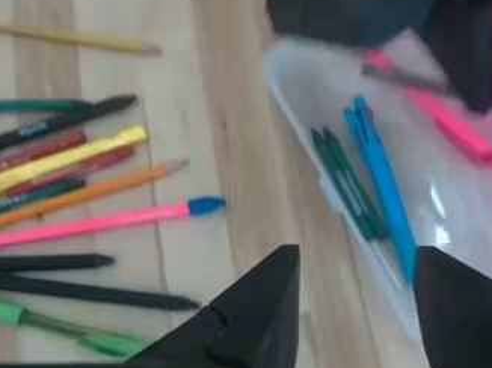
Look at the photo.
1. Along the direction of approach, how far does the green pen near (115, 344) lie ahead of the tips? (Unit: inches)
about 5.8 in
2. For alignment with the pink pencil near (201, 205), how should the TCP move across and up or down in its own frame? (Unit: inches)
left by 3.3 in, then down by 2.9 in
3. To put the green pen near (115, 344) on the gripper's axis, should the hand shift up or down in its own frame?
down
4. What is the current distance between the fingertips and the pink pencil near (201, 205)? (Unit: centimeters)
about 23.2 cm
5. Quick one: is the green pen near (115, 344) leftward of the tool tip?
yes
